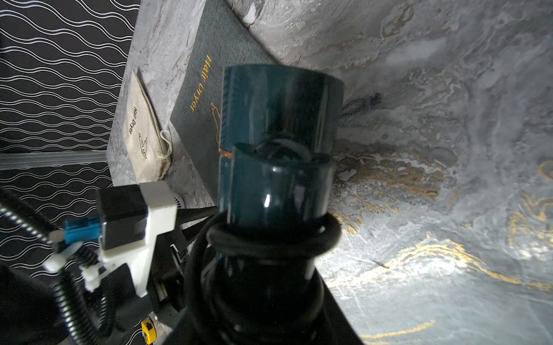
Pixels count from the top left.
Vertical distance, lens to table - 18 cm
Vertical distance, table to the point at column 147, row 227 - 13 cm
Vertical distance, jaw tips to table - 11 cm
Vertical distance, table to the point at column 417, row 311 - 0 cm
